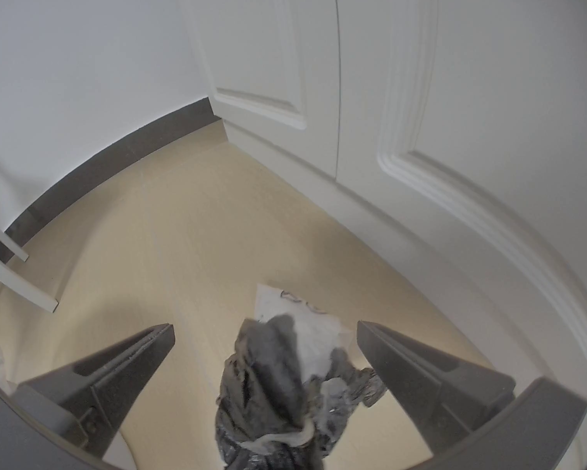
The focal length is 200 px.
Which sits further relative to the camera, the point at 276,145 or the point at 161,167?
the point at 161,167

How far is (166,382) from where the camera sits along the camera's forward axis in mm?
177

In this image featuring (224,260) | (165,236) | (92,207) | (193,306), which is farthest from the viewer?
(92,207)

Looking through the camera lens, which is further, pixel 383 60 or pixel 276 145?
pixel 276 145

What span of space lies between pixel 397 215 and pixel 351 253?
0.103 m

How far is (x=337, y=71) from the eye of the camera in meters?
0.144

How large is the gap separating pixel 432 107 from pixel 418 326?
0.224 metres

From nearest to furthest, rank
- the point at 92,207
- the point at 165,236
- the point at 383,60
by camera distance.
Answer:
the point at 383,60
the point at 165,236
the point at 92,207

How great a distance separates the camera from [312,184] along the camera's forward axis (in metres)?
0.310

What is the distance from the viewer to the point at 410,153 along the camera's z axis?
144 mm

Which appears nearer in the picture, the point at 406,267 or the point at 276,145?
the point at 406,267

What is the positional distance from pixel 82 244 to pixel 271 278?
0.462 meters

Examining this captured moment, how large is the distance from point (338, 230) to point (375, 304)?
0.387 ft

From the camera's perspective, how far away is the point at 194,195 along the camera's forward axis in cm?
37.8

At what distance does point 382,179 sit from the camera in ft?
0.587

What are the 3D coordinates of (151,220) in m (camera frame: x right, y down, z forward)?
(-0.285, -0.029, 0.343)

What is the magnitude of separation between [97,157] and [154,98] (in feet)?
0.858

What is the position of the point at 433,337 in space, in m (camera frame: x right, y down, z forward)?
(0.169, 0.120, 0.203)

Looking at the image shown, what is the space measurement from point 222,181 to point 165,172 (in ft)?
0.646

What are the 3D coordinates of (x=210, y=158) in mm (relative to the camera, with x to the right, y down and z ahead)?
(-209, -197, 465)

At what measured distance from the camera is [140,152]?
1.671 feet

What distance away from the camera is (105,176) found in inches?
18.27

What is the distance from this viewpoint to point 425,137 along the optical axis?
125 millimetres
